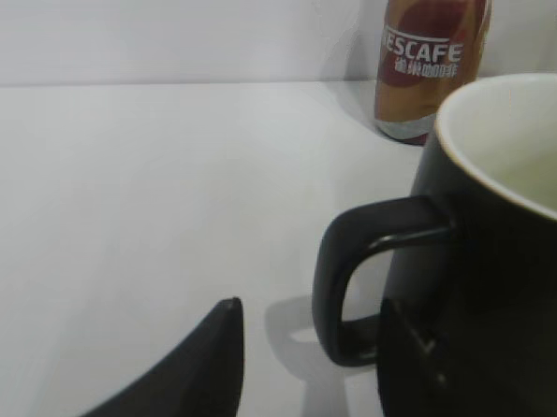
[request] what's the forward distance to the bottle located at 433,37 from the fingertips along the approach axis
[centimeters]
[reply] Around 15.1 cm to go.
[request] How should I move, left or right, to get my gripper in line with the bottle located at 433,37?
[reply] I'm going with right.
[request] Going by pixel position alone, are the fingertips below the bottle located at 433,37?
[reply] Yes.
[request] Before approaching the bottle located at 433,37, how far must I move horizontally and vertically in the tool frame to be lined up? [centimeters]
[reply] You'd move 6.5 cm right and 6.9 cm up.
